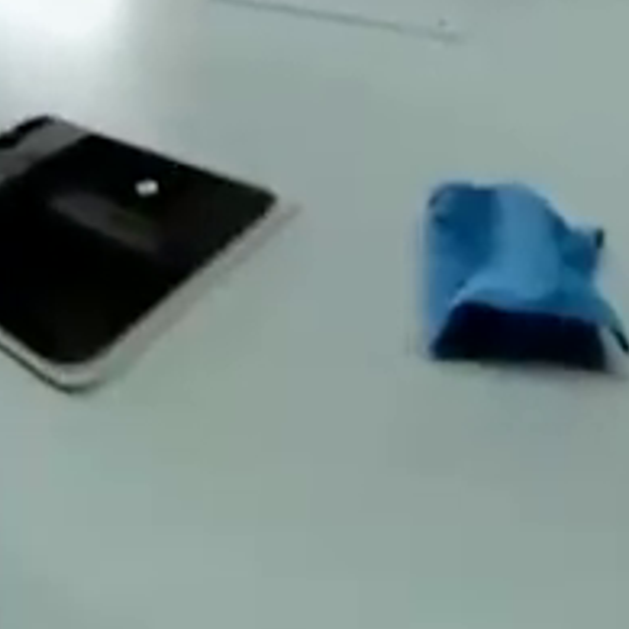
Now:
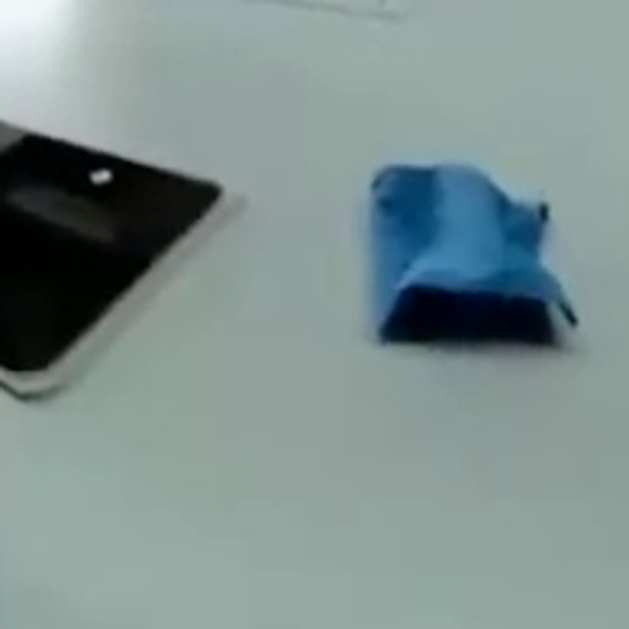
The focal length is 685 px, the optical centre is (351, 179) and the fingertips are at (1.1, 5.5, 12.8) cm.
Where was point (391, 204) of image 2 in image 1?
[448, 221]
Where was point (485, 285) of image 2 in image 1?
[539, 306]
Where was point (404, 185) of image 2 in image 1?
[461, 203]
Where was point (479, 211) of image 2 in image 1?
[536, 232]
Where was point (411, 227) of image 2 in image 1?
[467, 245]
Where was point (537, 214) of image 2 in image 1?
[592, 240]
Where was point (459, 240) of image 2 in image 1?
[516, 260]
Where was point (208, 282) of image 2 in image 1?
[257, 287]
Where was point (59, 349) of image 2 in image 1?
[102, 344]
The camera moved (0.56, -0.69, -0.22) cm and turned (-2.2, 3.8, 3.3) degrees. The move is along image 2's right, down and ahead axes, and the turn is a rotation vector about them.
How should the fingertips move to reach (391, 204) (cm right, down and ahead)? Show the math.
Match in image 1: (448, 221)
Lens distortion: small
Without the rotation = (448, 221) rotated by (2.2, -3.8, -3.3) degrees = (403, 190)
Shift in y = 190 - 204 = -14 px
Pixels from centre = 190 - 179 = 11 px
Depth = (focal length × move down - pixels from centre × move ahead) / shift = (685 × (-0.69) - 11 × (-0.22)) / (-14) = (-472.65 - (-2.42)) / (-14) = -470.23 / (-14) = 33.6 cm
Right of the camera = (x - centre x) × depth / focal length = (391 - 351) × 33.6 / 685 = 2.0 cm
Down from the camera = (y - centre y) × depth / focal length = (204 - 179) × 33.6 / 685 = 1.2 cm
From the fingertips = (right, down, depth) - fingertips = (2.0, 1.2, 33.6) - (1.1, 5.5, 12.8) = (0.9, -4.3, 20.8) cm
Would the fingertips close on that exact spot? no
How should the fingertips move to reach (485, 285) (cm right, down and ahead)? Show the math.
Match in image 1: (539, 306)
Lens distortion: small
Without the rotation = (539, 306) rotated by (2.2, -3.8, -3.3) degrees = (496, 268)
Shift in y = 268 - 285 = -17 px
Pixels from centre = 268 - 179 = 89 px
Depth = (focal length × move down - pixels from centre × move ahead) / shift = (685 × (-0.69) - 89 × (-0.22)) / (-17) = (-472.65 - (-19.58)) / (-17) = -453.07 / (-17) = 26.7 cm
Right of the camera = (x - centre x) × depth / focal length = (485 - 351) × 26.7 / 685 = 5.2 cm
Down from the camera = (y - centre y) × depth / focal length = (285 - 179) × 26.7 / 685 = 4.1 cm
From the fingertips = (right, down, depth) - fingertips = (5.2, 4.1, 26.7) - (1.1, 5.5, 12.8) = (4.1, -1.4, 13.9) cm
Would the fingertips close on that exact spot? no
